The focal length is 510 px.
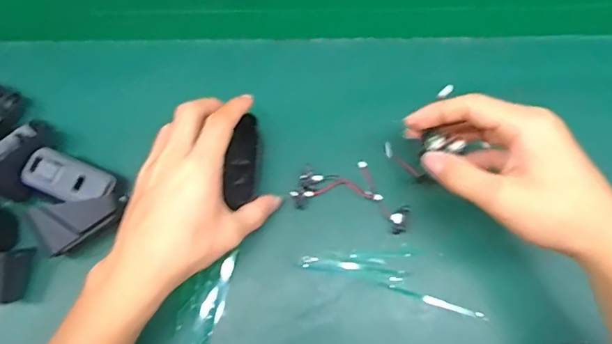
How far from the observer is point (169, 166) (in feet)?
1.130

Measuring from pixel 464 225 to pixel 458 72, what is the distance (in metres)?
0.134

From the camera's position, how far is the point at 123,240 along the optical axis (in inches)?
13.09

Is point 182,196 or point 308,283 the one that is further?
point 308,283

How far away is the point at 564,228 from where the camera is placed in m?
0.288

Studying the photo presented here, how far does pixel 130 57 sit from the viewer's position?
0.456m

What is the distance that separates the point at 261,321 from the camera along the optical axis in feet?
1.292

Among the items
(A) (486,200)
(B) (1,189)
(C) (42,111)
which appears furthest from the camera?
(C) (42,111)

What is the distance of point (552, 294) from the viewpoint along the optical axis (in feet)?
1.286

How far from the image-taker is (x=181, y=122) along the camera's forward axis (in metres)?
0.365

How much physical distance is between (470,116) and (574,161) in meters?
0.071

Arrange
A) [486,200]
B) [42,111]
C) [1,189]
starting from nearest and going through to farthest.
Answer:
[486,200], [1,189], [42,111]

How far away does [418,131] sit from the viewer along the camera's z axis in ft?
1.182

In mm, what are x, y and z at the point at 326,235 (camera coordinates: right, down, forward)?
(17, 51, 410)

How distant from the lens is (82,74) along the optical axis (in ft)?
1.483

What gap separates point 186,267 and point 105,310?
5.5 centimetres

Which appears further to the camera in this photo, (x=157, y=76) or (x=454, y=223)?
(x=157, y=76)

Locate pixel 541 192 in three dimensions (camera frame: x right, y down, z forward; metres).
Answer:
(0.135, 0.012, 0.289)

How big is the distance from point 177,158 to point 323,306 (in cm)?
16.1

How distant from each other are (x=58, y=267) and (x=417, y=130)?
0.987ft

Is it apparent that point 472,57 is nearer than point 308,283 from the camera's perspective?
No

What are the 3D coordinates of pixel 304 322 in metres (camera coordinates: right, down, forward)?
(-0.001, 0.117, 0.392)

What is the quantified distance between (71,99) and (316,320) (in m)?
0.285
